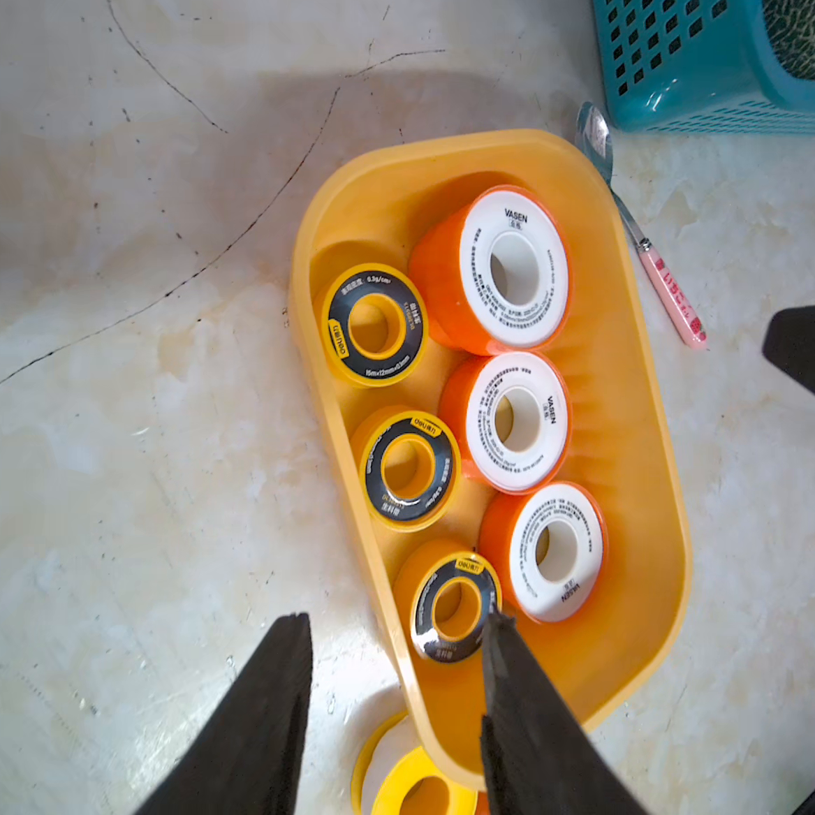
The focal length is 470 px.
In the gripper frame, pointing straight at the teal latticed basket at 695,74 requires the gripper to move up.
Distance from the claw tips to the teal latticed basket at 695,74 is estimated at 12 in.
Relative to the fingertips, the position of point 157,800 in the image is lower.
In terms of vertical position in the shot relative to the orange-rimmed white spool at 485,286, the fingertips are further down.
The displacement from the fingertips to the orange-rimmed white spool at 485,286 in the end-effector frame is 2 in to the right, 1 in up and 5 in forward.
